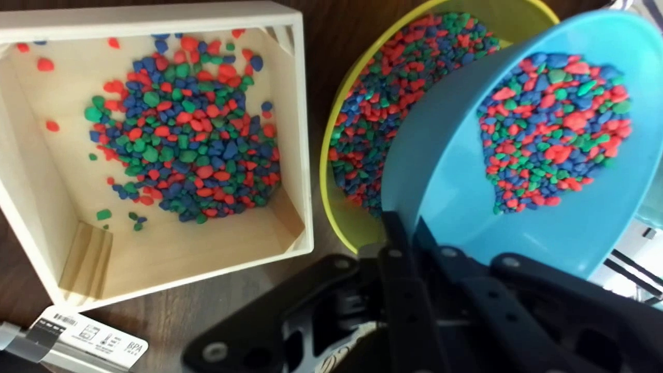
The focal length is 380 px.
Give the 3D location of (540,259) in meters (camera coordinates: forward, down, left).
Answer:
(0.229, 0.043, -0.124)

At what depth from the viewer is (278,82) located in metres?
0.206

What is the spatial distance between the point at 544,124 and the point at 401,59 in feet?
0.292

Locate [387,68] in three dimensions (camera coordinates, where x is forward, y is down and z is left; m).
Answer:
(0.222, -0.071, -0.031)

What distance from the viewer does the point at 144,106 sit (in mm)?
205

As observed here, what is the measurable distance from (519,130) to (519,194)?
42 mm

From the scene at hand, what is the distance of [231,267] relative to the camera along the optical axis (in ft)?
0.707

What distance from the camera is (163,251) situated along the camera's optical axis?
226mm

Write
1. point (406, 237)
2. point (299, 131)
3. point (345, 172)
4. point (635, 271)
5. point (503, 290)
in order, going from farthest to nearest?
1. point (635, 271)
2. point (345, 172)
3. point (299, 131)
4. point (406, 237)
5. point (503, 290)

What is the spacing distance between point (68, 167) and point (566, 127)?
277 mm

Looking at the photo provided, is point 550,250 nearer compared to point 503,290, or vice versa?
point 503,290

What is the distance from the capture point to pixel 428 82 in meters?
0.237

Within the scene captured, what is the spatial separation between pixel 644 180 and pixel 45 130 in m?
0.314

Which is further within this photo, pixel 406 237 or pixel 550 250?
pixel 550 250

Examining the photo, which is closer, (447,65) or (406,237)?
(406,237)

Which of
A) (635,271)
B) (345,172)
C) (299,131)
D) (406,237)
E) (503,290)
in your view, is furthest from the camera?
(635,271)

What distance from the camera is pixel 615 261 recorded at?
49.2 cm

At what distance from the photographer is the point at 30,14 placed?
16.2 cm

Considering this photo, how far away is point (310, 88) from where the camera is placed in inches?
9.40

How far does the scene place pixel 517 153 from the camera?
227 mm

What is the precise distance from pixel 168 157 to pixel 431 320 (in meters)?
0.182

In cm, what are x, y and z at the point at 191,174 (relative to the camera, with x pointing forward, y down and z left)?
(23.2, -0.9, 8.7)

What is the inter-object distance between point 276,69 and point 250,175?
76mm
